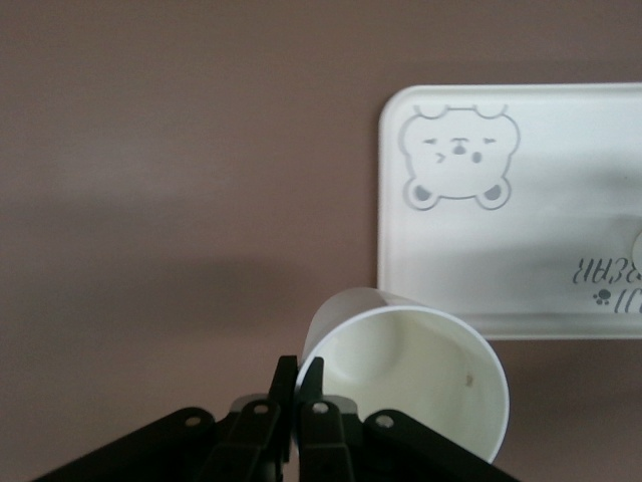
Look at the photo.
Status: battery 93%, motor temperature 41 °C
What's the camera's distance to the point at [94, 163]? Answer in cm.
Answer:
34.6 cm
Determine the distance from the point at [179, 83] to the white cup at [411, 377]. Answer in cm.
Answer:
29.9 cm
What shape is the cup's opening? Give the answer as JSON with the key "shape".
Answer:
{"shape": "round"}
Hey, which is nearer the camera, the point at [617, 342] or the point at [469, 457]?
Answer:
The point at [469, 457]
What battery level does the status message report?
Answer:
The battery level is 93%.
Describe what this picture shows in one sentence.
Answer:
A black gripper holds the rim of a white cup over a brown surface, next to a white tray decorated with a bear's face and some lettering.
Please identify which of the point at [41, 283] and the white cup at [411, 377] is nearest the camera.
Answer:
The white cup at [411, 377]
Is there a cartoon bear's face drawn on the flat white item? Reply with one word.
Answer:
Yes
